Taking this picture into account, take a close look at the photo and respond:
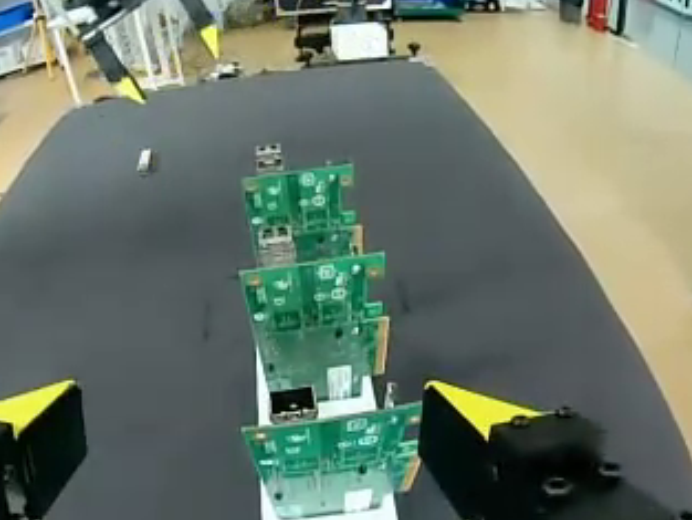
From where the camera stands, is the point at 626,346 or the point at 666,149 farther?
the point at 666,149

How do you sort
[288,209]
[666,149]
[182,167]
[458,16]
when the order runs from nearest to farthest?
1. [288,209]
2. [182,167]
3. [666,149]
4. [458,16]

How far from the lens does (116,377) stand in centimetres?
32.5

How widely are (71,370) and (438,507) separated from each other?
29.6cm

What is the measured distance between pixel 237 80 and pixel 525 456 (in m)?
0.792

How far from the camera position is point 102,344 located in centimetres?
34.8

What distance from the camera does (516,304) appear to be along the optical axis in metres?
0.375

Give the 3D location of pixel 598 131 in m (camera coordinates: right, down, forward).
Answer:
(1.303, -0.608, 2.060)

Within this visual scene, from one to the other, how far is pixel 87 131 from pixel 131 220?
0.298m

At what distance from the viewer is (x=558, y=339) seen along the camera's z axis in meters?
0.345

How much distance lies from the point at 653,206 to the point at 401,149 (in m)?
1.629

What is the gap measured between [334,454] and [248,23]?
3.871 metres

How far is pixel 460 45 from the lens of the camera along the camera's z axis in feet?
9.621

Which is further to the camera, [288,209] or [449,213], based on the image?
[449,213]

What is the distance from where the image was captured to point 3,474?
57 mm

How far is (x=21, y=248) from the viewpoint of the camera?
437 millimetres

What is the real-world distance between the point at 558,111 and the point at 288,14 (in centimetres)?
208.1

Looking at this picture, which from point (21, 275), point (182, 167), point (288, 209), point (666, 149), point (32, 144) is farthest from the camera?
point (32, 144)

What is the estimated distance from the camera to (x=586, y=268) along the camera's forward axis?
400 mm

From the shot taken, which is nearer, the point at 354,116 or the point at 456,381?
the point at 456,381

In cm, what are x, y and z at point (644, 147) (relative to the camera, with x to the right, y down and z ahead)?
(153.4, -51.8, 195.9)

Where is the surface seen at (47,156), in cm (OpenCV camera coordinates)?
(-45.0, -15.5, 59.3)

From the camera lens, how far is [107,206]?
492mm
